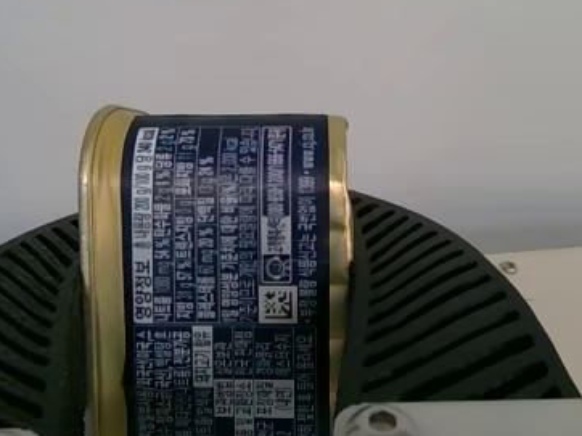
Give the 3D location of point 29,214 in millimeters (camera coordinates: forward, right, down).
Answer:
(486, -204, -3)

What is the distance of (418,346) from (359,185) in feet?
1.491

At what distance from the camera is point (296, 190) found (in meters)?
0.104

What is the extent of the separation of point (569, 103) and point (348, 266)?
1.586 feet

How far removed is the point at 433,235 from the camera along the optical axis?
0.369 feet

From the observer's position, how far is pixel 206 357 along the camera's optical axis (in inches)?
4.18

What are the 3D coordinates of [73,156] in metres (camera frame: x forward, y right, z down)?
(0.459, -0.161, -0.045)

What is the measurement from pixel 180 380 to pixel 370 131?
0.414 meters

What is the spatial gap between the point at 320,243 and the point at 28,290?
4.7cm

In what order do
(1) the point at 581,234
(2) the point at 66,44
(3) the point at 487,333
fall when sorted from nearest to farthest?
(3) the point at 487,333
(2) the point at 66,44
(1) the point at 581,234

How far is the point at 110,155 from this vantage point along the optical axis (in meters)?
0.104

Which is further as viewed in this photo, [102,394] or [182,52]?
[182,52]

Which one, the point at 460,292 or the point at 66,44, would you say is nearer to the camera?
the point at 460,292

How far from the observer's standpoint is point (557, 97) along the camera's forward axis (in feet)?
1.687

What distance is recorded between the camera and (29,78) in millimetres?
410

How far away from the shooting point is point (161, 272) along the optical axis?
105 mm

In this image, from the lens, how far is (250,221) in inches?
4.11

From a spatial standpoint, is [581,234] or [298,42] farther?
[581,234]

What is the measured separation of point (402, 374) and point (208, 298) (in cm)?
3.7

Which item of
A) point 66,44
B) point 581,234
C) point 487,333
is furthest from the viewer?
point 581,234

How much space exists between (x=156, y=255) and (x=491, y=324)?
53 millimetres

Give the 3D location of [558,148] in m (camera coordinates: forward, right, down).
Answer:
(0.555, 0.236, -0.061)

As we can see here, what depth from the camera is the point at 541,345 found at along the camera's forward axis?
86 millimetres
